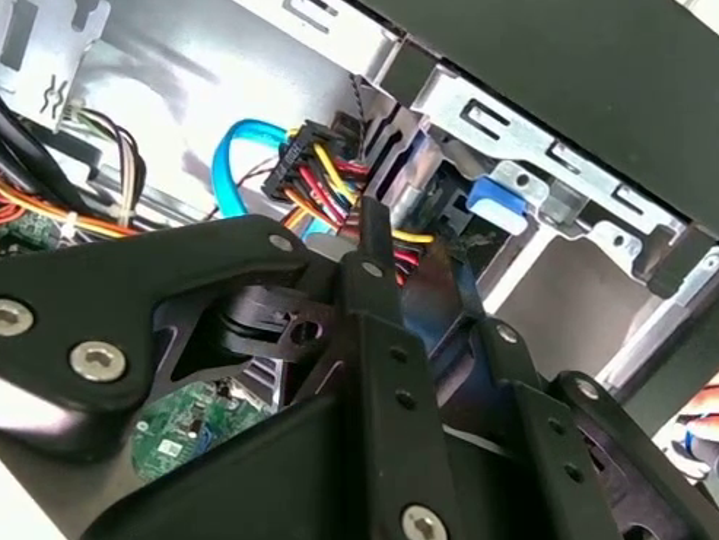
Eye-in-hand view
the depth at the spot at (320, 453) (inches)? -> 2.9
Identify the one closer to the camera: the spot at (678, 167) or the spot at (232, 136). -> spot at (678, 167)
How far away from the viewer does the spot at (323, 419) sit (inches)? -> 3.2
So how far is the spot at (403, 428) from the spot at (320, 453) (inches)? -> 0.4
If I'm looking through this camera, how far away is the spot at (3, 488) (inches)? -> 2.5
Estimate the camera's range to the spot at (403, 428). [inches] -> 3.0
